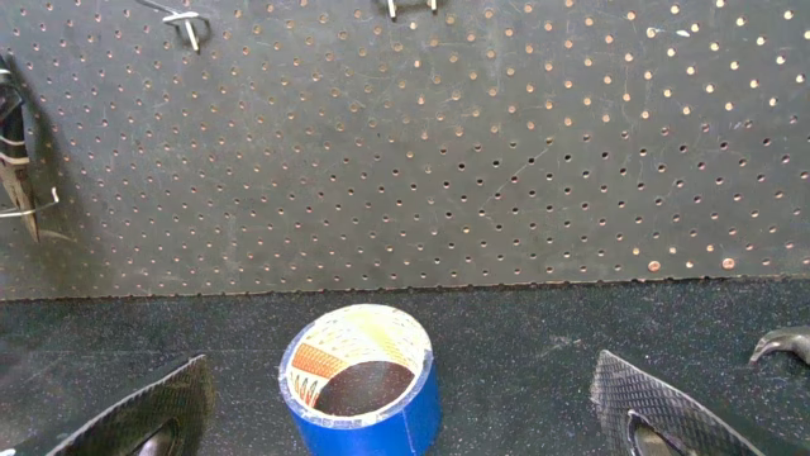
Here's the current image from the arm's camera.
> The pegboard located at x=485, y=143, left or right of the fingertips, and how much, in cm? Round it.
Right by 6 cm.
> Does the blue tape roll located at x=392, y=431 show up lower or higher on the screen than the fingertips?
Lower.
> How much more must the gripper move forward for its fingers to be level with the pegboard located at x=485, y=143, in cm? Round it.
About 22 cm.
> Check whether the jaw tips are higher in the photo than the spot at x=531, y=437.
Yes.
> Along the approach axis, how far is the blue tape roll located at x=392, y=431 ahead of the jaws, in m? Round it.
About 0.06 m.
